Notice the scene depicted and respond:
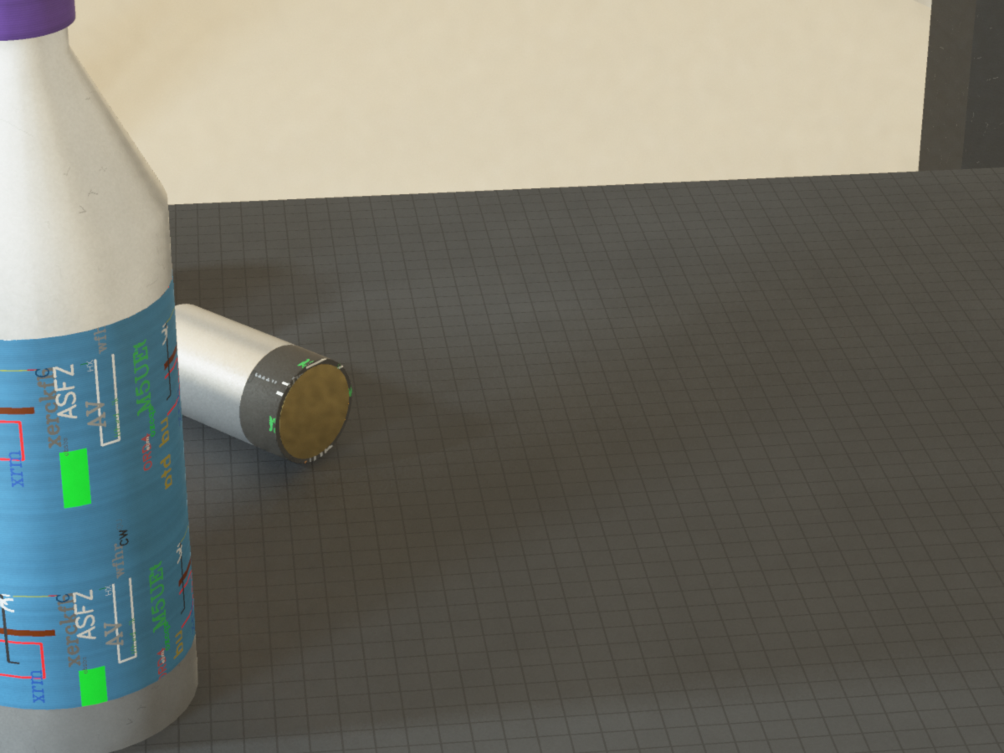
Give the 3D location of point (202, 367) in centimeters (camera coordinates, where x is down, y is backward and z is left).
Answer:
(-0.3, -74.8, 9.1)

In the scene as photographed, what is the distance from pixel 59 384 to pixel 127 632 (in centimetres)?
7.1

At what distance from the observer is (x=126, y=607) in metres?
0.599

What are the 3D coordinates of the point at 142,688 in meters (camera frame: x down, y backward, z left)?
(0.077, -0.611, 0.089)

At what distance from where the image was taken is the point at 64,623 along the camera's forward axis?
59.3cm

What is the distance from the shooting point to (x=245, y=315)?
84.3 centimetres

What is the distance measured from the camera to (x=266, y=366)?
73.7 centimetres

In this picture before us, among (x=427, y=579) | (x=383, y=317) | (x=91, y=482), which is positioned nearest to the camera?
(x=91, y=482)

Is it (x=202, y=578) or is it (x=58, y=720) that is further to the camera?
(x=202, y=578)

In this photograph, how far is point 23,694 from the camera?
60.1cm

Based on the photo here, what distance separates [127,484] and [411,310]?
27.1 cm

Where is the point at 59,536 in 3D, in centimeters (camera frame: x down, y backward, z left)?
(3.8, -58.2, 10.4)

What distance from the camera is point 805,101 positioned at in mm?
3285

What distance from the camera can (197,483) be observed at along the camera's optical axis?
0.736 meters

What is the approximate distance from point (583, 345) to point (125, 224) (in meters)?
0.283

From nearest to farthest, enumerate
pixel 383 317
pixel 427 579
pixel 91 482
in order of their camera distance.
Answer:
1. pixel 91 482
2. pixel 427 579
3. pixel 383 317

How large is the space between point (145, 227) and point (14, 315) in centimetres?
3.6

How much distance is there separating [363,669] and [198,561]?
0.074m

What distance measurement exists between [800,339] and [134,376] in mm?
311

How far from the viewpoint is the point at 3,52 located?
1.803 ft

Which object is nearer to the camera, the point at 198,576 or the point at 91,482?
the point at 91,482

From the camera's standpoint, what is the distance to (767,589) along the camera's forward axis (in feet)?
2.238

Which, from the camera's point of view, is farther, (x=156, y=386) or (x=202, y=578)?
(x=202, y=578)
